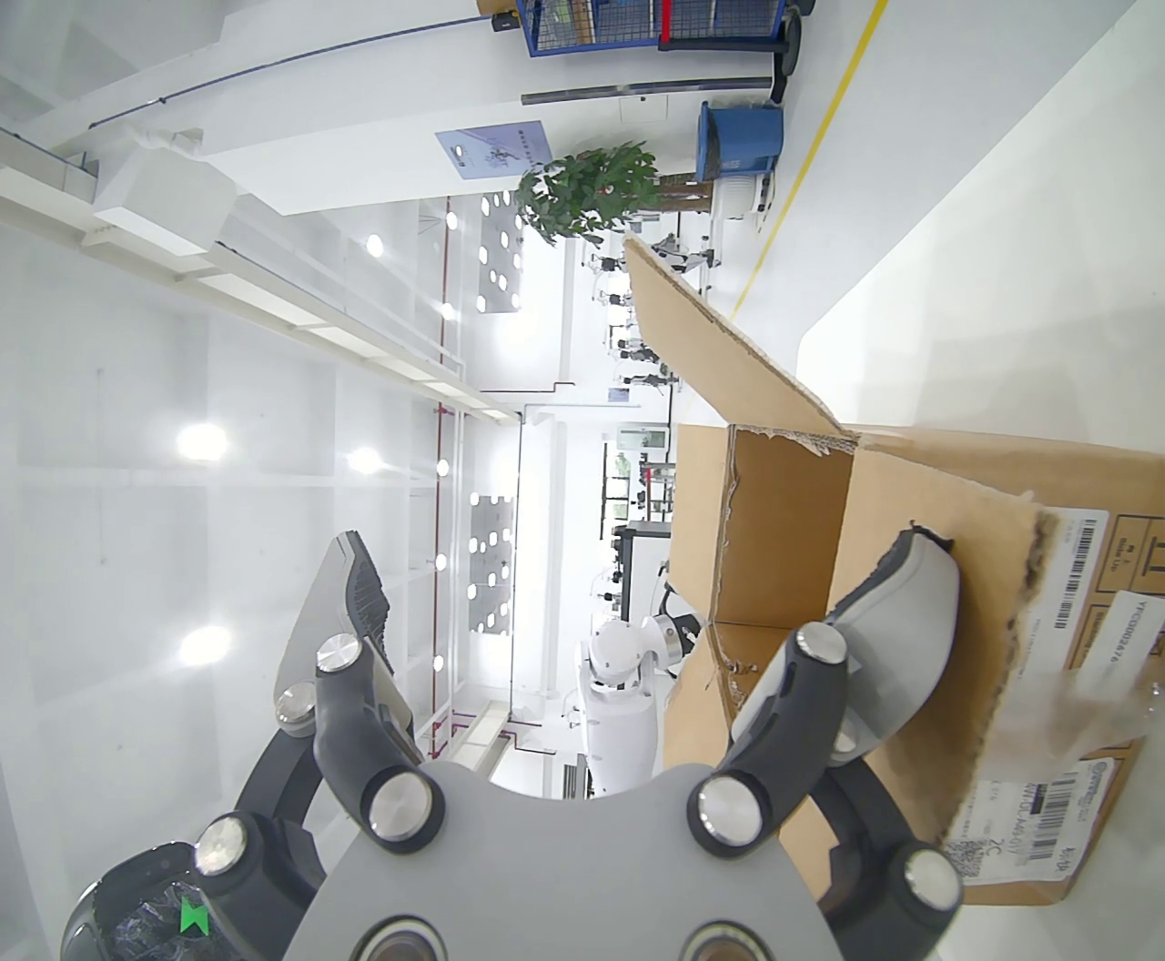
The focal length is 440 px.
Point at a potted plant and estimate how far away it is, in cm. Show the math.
Position in the image: (580, 195)
Edges: (522, 216), (657, 180)
Size in the image = √((657 − 522)² + (216 − 180)²) = 140 px
Real size ≈ 80.2 cm
Distance = focal length × real size ÷ size in the image = 440 × 80.2 ÷ 140 = 252.1 cm
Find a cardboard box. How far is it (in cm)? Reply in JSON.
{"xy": [790, 505], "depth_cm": 45.5}
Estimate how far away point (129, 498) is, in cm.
295.3
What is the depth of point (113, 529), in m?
2.866
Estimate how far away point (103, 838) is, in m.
2.686
